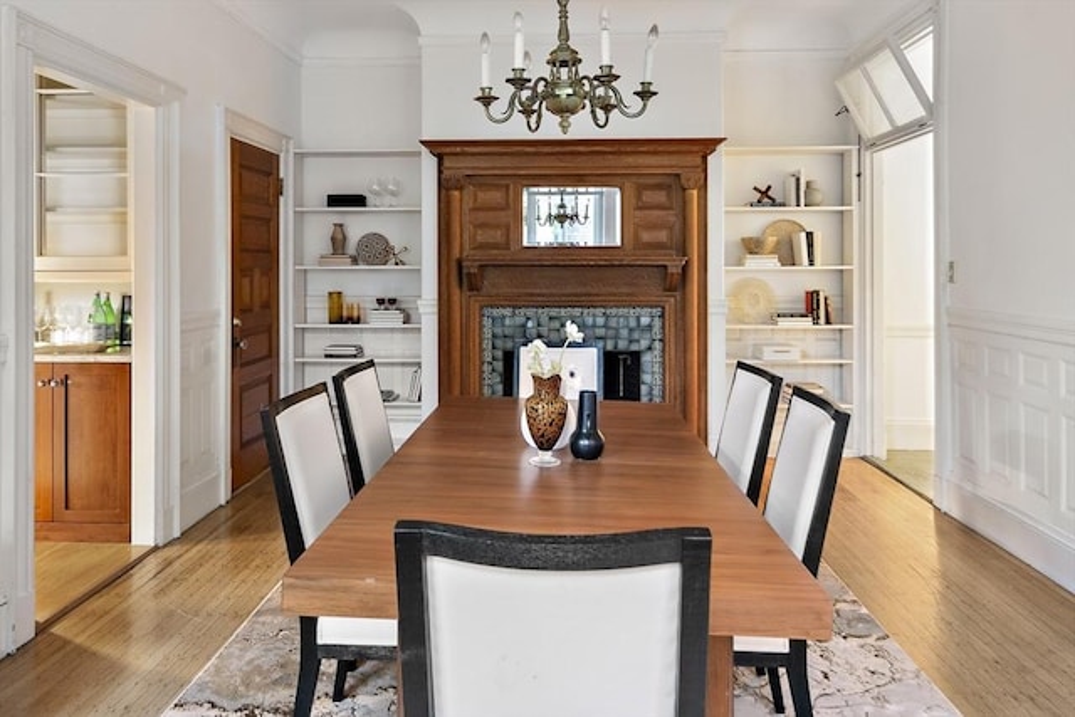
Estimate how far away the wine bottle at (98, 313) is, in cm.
427.7
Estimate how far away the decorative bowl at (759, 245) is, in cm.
576.6
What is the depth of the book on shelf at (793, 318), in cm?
570.7
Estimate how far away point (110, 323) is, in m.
4.301
